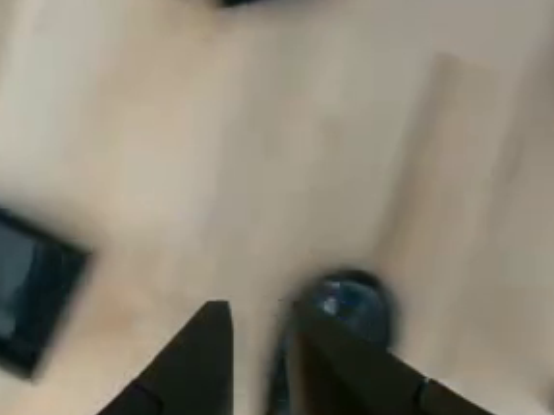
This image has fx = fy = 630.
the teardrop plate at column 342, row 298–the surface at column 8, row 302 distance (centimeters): 14.8
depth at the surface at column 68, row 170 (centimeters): 28.0
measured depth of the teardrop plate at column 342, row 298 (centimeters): 28.0
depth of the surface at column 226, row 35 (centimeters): 28.0
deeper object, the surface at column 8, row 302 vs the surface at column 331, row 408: surface at column 8, row 302
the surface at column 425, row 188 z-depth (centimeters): 29.4
